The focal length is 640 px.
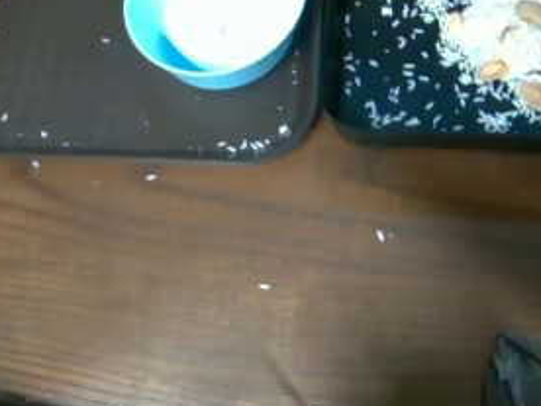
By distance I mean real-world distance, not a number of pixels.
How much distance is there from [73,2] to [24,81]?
7.4 cm

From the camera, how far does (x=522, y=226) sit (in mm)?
386

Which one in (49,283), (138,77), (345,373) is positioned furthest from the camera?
(138,77)

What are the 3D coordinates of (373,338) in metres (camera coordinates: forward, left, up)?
(0.378, -0.055, -0.075)

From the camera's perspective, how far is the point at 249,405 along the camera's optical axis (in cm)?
37.5

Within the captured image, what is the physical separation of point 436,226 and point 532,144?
70 millimetres

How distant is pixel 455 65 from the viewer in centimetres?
41.4

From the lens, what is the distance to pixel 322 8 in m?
0.421

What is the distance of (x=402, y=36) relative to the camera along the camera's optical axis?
1.398 ft

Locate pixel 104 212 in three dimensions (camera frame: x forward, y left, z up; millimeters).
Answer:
(420, 112, -7)

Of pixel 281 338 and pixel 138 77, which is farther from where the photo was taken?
pixel 138 77

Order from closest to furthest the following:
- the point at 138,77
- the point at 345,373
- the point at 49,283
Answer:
1. the point at 345,373
2. the point at 49,283
3. the point at 138,77

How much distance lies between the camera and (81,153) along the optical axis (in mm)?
431

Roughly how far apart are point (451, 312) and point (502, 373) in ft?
0.944

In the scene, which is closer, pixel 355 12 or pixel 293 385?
pixel 293 385

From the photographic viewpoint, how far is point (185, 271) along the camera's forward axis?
40.2 centimetres

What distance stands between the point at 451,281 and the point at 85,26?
30.8 cm

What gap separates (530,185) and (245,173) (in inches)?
6.45

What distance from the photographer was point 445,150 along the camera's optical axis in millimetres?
403

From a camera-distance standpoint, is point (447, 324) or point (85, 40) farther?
point (85, 40)

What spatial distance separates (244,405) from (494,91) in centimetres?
23.8

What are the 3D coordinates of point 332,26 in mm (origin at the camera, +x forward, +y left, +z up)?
(421, -39, 116)

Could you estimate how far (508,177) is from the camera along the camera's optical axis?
0.395m
